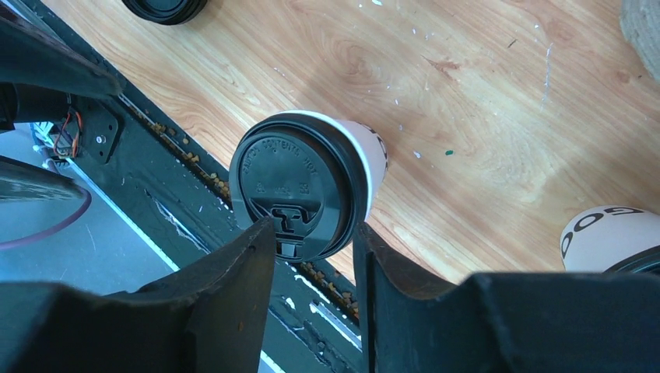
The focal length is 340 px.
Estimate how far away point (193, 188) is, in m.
0.378
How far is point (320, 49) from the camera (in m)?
0.288
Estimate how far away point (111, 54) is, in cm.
37.9
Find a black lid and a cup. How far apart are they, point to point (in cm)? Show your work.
Black lid: at (166, 15), depth ≈ 30.5 cm
Cup: at (308, 169), depth ≈ 17.7 cm
Difference across the image ≈ 20.3 cm
Depth difference = 30.5 - 17.7 = 12.8 cm
Straight-line distance = √(difference across the image² + depth difference²) = √(20.3² + 12.8²) = 24.0 cm
